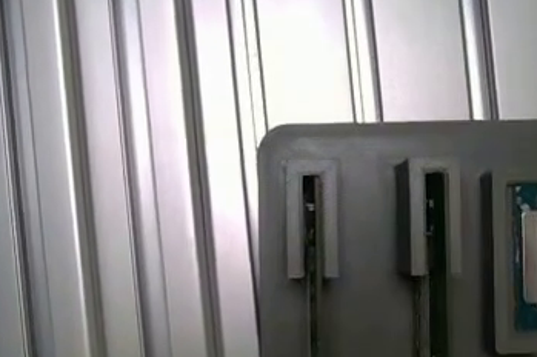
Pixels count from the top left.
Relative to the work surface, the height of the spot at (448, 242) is 0.03 m.
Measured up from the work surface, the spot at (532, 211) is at 0.02 m.
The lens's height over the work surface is 0.21 m.
